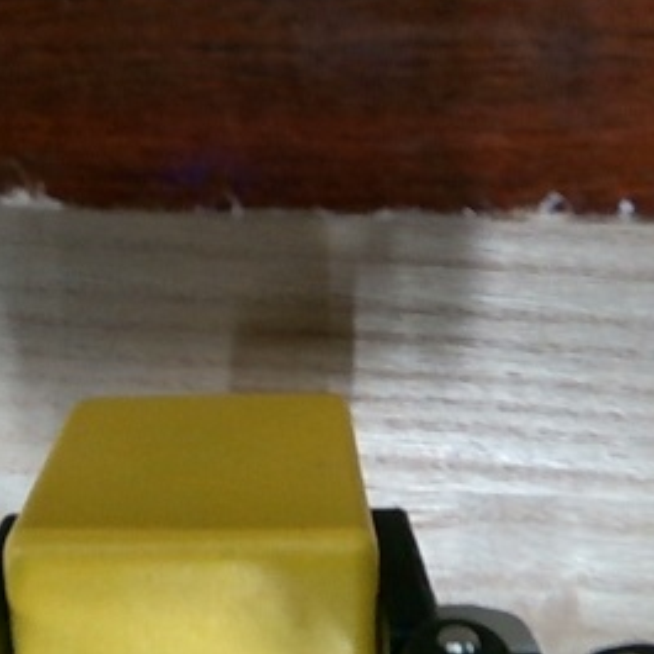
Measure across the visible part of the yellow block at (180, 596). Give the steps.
Actual size ≈ 4.8 cm
Edges: (8, 596), (373, 596)
Apparent size = 373 − 8 = 365 px
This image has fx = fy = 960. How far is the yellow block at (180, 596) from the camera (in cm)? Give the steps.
Distance = focal length × actual size / apparent size = 960 × 4.8 / 365 = 12.6 cm
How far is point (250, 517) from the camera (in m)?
0.13
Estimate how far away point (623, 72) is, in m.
0.10
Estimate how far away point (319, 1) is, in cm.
9.7
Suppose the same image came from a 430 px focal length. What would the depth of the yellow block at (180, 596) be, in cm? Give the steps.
Distance = focal length × actual size / apparent size = 430 × 4.8 / 365 = 5.7 cm
